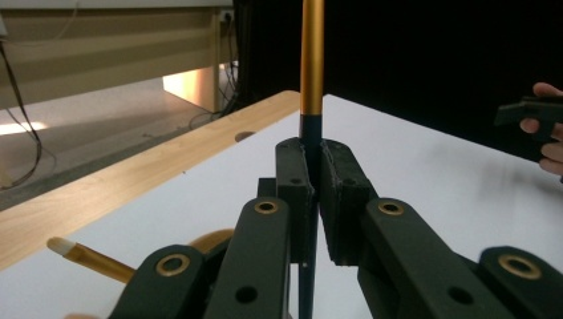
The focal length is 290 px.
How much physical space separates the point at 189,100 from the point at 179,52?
0.534 m

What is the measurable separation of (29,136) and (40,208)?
1479 millimetres

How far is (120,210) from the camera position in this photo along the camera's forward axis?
293 millimetres

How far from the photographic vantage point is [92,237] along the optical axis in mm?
263

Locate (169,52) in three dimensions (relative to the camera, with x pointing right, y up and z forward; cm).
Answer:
(-58.2, 55.6, 149.0)

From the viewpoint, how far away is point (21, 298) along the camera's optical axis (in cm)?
21.3

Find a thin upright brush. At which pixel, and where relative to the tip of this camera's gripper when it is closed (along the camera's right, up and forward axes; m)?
(312, 60), offset (0.001, 0.041, -0.015)

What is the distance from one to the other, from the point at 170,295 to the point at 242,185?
297 mm

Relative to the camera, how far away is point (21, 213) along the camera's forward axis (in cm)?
29.8

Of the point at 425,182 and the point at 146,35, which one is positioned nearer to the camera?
the point at 425,182

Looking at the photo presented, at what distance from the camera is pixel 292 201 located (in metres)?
0.080

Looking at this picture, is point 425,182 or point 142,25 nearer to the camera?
point 425,182

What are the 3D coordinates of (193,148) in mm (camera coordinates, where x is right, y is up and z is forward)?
(-131, 17, 429)

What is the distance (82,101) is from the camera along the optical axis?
6.240 feet

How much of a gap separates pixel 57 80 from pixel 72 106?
782mm

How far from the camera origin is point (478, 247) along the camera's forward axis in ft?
1.005

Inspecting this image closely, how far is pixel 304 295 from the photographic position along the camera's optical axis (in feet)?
0.350

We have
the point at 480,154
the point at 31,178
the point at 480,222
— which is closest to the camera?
the point at 480,222
